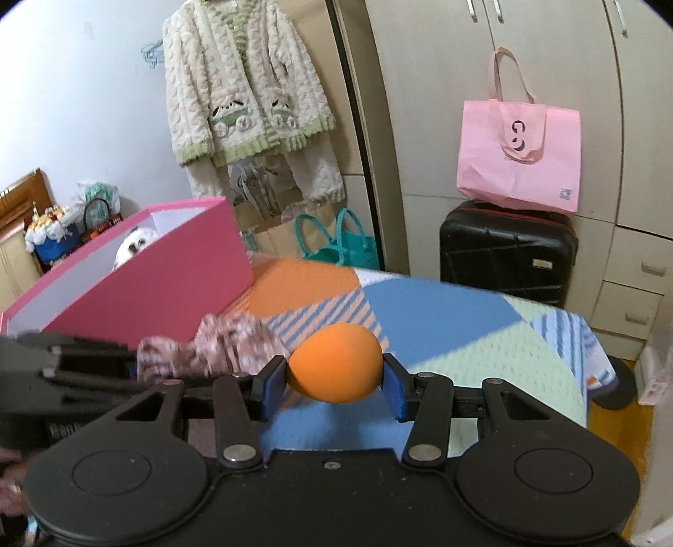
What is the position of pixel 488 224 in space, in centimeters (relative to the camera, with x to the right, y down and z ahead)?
(36.6, -16.1, 65.5)

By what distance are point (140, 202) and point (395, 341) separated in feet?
4.67

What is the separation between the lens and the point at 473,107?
621 millimetres

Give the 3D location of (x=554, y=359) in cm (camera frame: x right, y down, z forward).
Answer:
(16.7, 5.0, 18.9)

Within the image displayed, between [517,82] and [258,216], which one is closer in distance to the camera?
[517,82]

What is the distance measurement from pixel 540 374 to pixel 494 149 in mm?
629

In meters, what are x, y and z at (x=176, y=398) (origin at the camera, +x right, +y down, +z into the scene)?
(-0.044, 0.030, 0.078)

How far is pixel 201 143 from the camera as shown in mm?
761

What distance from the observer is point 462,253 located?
0.71 metres

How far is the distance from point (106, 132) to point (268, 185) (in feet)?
2.72

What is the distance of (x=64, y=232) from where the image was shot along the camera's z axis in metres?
0.84

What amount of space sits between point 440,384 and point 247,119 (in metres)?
0.96

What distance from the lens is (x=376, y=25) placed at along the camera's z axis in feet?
2.14

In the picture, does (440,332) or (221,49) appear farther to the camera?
(221,49)

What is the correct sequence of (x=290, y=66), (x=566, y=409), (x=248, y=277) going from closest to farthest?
(x=566, y=409) → (x=248, y=277) → (x=290, y=66)

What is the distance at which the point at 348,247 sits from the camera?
3.612 feet

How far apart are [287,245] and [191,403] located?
1.03 m

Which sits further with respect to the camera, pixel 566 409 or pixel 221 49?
pixel 221 49

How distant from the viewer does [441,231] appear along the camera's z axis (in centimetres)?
73.5

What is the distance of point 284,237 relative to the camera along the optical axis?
1079mm

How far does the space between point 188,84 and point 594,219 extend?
1.19 meters

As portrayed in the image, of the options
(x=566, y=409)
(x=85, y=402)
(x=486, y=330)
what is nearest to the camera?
(x=85, y=402)

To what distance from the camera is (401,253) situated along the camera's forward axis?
1.20 m
